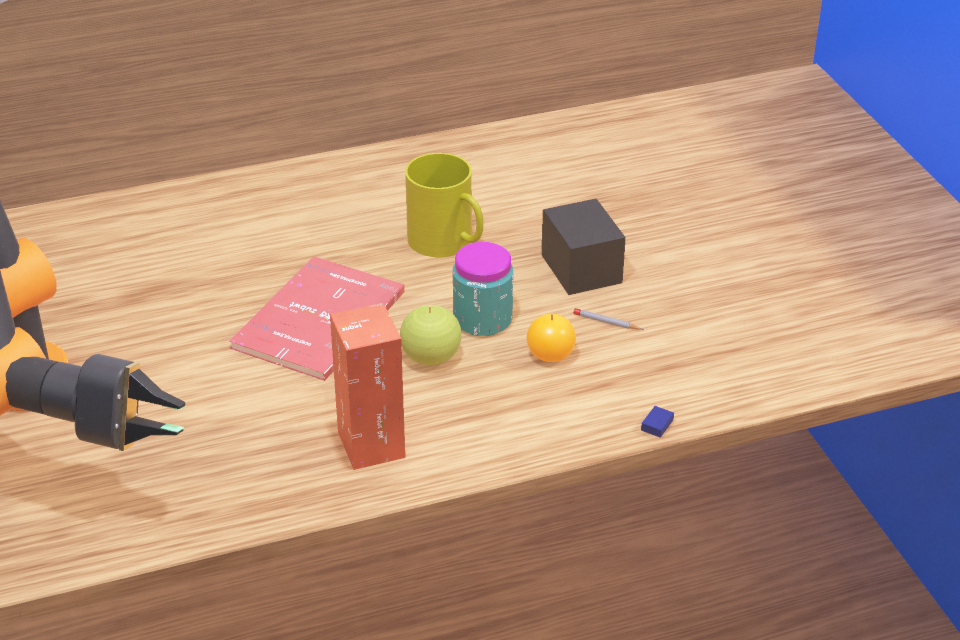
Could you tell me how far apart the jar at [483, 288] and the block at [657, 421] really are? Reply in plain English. approx 0.28 meters
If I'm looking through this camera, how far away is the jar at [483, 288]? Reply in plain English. I'd say 2.06 meters.
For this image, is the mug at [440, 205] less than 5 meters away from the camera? Yes.
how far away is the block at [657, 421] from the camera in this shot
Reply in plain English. Approximately 1.97 meters.
